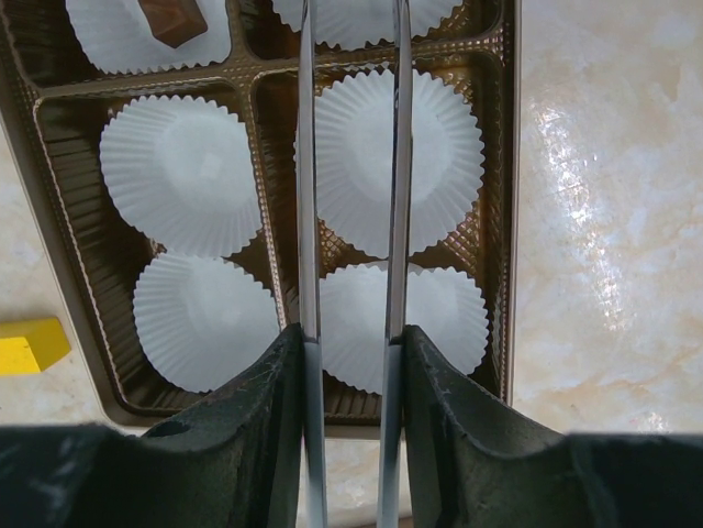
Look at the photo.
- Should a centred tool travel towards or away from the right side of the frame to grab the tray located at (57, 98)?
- away from
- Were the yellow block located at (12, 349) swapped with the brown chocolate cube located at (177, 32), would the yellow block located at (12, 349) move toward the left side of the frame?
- no
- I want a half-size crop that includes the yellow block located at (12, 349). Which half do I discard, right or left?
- right
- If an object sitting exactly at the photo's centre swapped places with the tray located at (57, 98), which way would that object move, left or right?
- left
